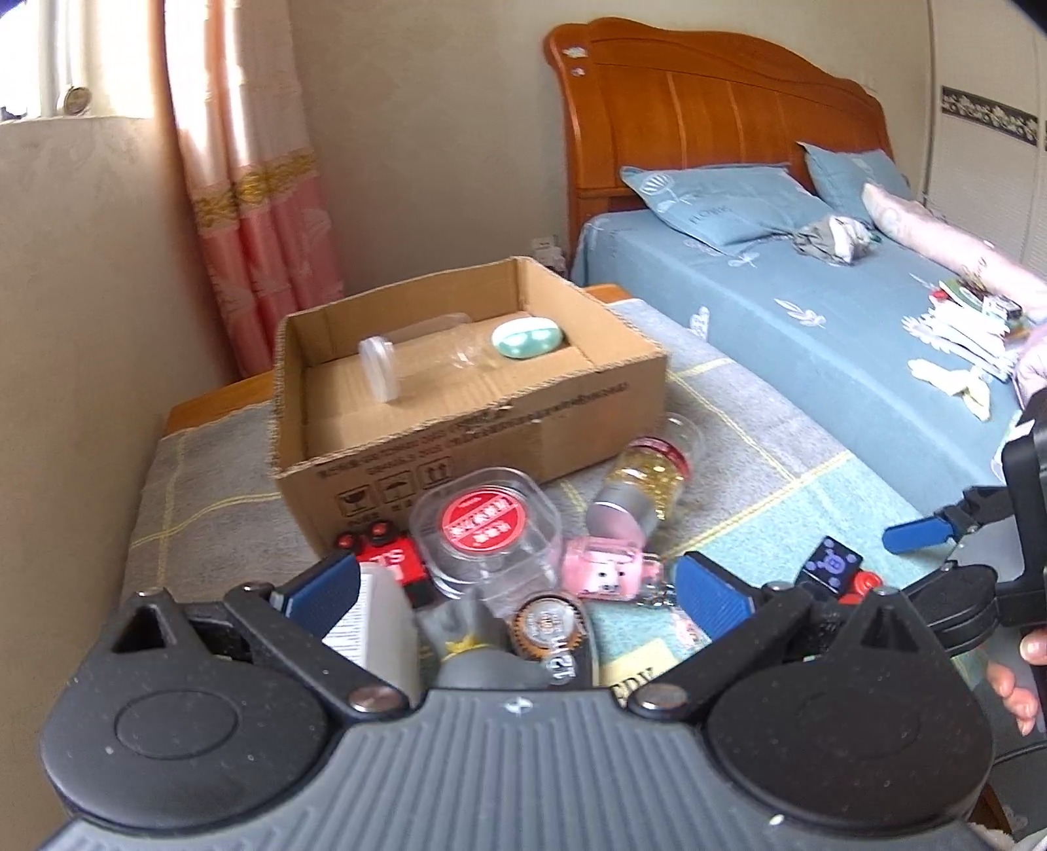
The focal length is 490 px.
> Suppose the white bottle at (377, 622) gets towed away from the round tape dispenser at (547, 629). Which side of the white bottle at (377, 622) is at the back, left or right?
a: right
b: left
a
> A point one quarter of the way from the white bottle at (377, 622) toward the round tape dispenser at (547, 629) lies on which side of the white bottle at (377, 622), right or left?
a: right
b: left
a
